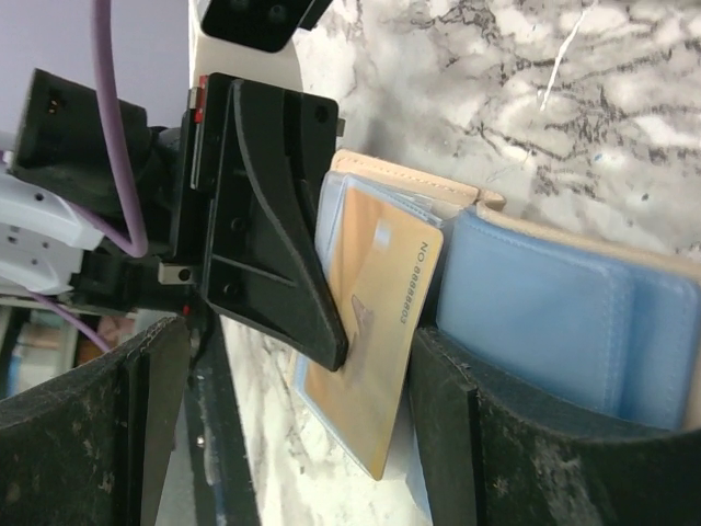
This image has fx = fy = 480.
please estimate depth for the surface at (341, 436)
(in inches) 7.0 inches
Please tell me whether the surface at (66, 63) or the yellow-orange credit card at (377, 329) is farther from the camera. the surface at (66, 63)
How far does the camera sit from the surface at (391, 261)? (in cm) 15.2 centimeters
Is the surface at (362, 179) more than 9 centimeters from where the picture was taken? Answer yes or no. yes
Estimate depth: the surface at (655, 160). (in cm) 13.7 centimeters
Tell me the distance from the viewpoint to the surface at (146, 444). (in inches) 4.2 inches
